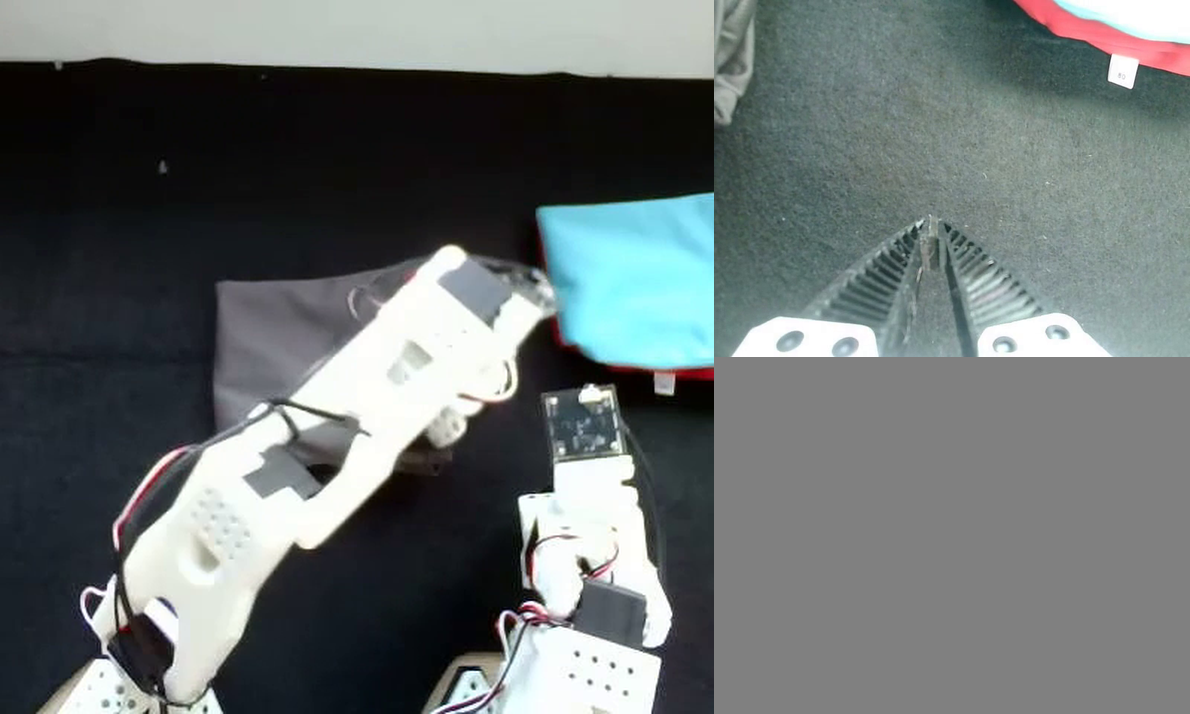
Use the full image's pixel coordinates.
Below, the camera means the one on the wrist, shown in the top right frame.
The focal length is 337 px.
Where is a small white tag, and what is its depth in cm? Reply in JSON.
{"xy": [1122, 72], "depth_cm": 17.9}
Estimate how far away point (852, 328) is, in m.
0.07
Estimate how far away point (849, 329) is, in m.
0.07
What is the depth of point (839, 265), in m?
0.14
